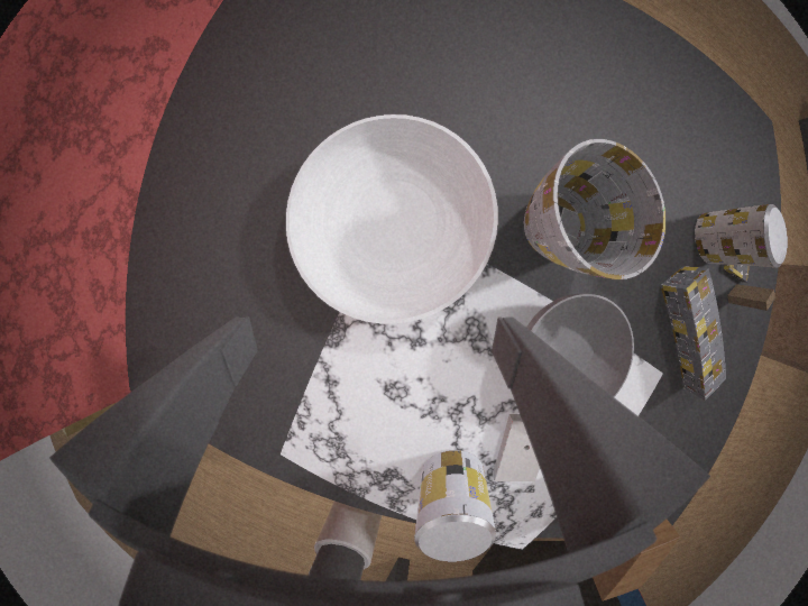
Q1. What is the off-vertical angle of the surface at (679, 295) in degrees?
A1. 0°

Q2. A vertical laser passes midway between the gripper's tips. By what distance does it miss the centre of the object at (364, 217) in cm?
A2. 7.1 centimeters

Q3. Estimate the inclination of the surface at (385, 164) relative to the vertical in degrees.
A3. 64°

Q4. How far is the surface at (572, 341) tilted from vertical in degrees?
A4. 90°

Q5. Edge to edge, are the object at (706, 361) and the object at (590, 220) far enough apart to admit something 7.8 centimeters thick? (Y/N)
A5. Y

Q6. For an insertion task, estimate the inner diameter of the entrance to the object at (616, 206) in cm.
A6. 9.0 centimeters

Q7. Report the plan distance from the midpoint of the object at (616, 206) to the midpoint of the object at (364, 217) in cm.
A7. 16.0 centimeters

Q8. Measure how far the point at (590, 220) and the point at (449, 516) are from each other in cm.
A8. 29.9 centimeters

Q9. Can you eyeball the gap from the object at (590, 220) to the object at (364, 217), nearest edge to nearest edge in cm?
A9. 2.7 centimeters

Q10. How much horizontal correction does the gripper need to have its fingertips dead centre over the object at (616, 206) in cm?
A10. 16.3 centimeters

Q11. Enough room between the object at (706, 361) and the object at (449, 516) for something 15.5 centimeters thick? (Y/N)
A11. Y

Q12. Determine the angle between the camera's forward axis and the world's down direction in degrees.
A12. 9°

